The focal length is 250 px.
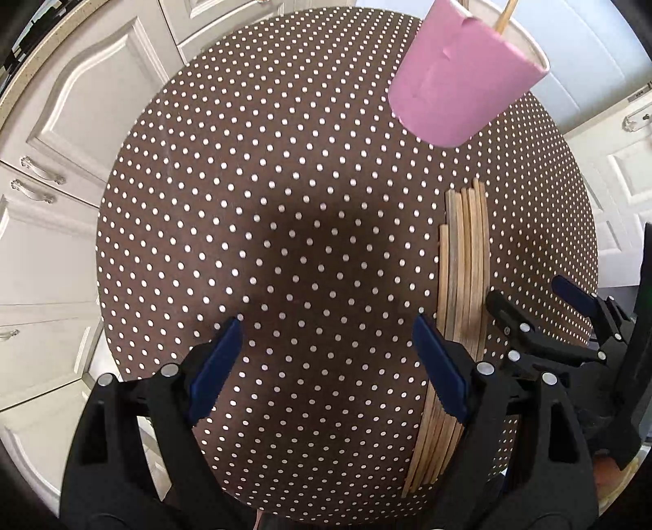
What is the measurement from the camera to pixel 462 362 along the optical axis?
0.242ft

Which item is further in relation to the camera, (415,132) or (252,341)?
(415,132)

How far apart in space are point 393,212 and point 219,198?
111 mm

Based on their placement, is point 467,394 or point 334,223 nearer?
point 467,394

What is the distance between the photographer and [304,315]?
5.64 inches

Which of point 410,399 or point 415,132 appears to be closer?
point 410,399

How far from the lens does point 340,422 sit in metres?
0.14

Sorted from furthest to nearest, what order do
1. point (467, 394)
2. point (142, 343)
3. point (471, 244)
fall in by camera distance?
point (471, 244) → point (142, 343) → point (467, 394)

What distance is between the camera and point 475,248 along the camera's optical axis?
0.520 feet

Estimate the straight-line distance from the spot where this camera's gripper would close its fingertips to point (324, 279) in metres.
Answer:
0.03

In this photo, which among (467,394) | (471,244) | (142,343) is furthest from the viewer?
(471,244)

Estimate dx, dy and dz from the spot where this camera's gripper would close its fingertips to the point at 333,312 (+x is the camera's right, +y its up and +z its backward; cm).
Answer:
(0.4, 0.0, -1.5)

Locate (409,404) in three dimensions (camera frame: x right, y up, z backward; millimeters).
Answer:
(56, -104, -144)

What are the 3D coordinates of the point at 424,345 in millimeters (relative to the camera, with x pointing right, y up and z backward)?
(41, -39, -97)

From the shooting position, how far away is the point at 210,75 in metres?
0.15

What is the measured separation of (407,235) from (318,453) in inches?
6.37

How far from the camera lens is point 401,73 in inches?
5.53

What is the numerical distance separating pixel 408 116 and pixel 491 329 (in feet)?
0.56

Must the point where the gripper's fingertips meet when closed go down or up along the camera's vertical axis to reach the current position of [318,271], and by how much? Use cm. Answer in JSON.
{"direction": "up", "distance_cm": 2.4}

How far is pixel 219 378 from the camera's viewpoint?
0.08m

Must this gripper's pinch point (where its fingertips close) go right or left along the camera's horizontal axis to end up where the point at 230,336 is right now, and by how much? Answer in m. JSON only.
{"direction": "left", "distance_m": 0.041}

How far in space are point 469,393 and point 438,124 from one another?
0.16 meters

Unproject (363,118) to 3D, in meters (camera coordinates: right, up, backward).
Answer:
(0.026, 0.098, -0.163)

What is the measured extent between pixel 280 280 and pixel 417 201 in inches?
4.05

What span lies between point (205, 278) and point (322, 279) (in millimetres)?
71

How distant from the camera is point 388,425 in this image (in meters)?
0.14

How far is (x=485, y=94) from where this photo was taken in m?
0.10
